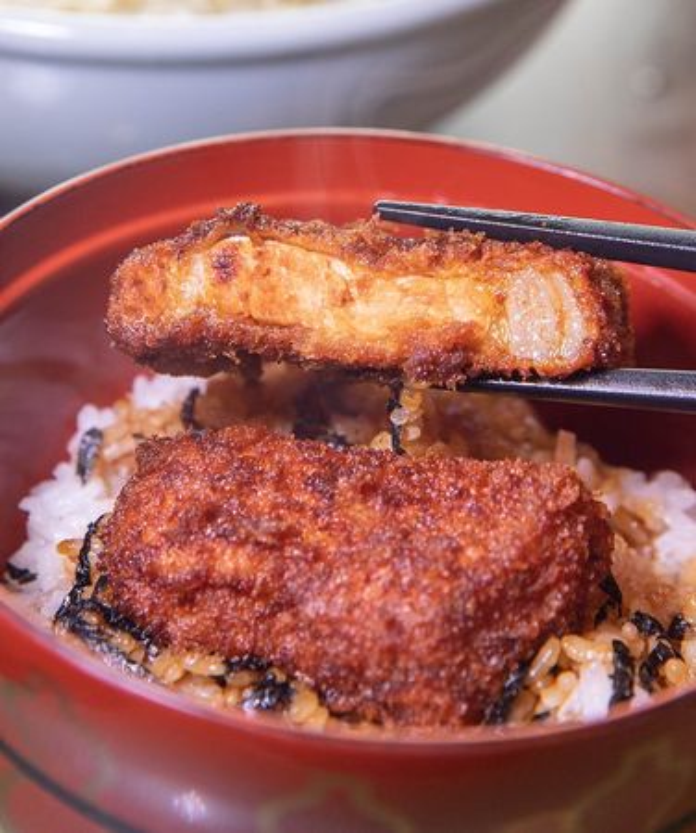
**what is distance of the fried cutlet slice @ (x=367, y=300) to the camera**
28.8 centimeters

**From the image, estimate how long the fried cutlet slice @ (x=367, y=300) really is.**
8.3 centimeters

